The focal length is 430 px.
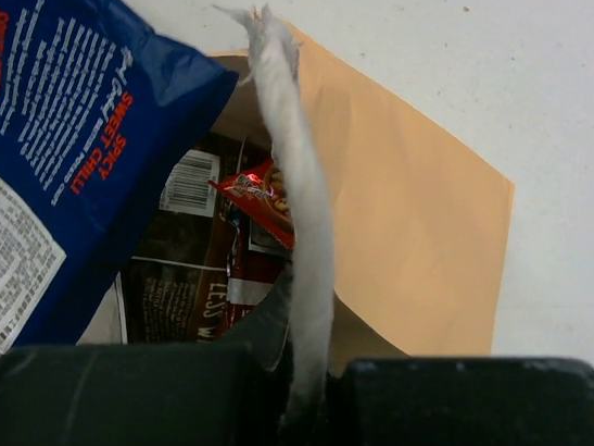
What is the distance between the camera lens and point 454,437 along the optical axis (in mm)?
29

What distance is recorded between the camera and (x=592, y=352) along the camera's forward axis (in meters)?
0.409

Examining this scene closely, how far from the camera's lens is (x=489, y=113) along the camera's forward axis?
43.0cm

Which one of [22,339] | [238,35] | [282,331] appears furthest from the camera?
[238,35]

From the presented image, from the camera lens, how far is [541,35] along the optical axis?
443mm

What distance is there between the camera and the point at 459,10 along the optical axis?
440mm

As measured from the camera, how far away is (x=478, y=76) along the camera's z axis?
0.433 m

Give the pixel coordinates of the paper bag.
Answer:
[419, 249]

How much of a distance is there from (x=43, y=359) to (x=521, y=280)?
452 mm

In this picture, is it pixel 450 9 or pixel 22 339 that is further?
pixel 450 9

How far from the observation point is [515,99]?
1.421 ft

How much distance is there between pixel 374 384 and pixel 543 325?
454 millimetres

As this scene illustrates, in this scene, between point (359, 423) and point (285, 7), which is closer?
point (359, 423)

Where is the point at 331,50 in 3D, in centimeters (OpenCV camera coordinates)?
(3.5, -17.3, 42.6)

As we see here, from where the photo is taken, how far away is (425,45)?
43.3cm

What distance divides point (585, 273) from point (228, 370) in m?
0.486

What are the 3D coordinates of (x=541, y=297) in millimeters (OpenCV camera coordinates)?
(241, 73, 412)
